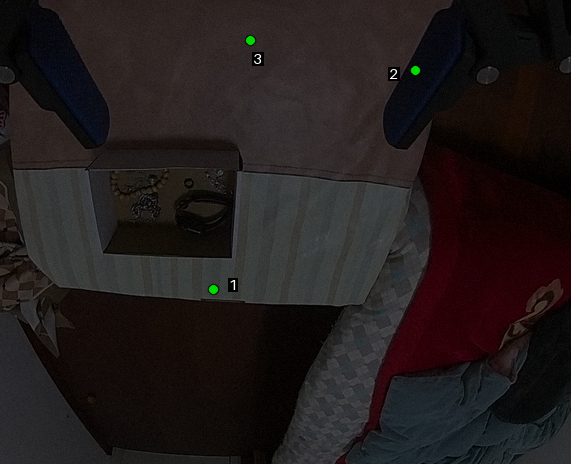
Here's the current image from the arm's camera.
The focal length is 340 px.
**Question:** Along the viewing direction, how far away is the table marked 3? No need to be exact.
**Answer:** It's roughly 34 cm from the lens.

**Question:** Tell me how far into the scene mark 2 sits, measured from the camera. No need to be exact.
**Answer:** 9 cm, roughly.

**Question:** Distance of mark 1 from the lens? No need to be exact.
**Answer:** The depth is 53 cm.

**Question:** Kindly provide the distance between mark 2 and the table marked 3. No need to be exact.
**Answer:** The distance is about 31 cm.

